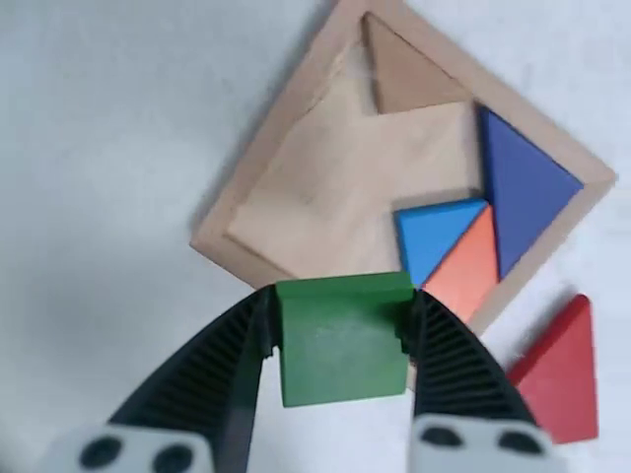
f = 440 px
Operator: Determine the physical width of the green square located at column 343, row 346.
a) 4 millimetres b) 17 millimetres c) 36 millimetres d) 8 millimetres
Robot: c
Operator: Between the green square located at column 343, row 346 and the square wooden tray located at column 325, row 177, which is nearer the lens?
a) the green square b) the square wooden tray
Robot: a
Operator: how far away is the red triangle located at column 562, row 374 from the camera in this shot
a) 409 millimetres b) 191 millimetres
Robot: b
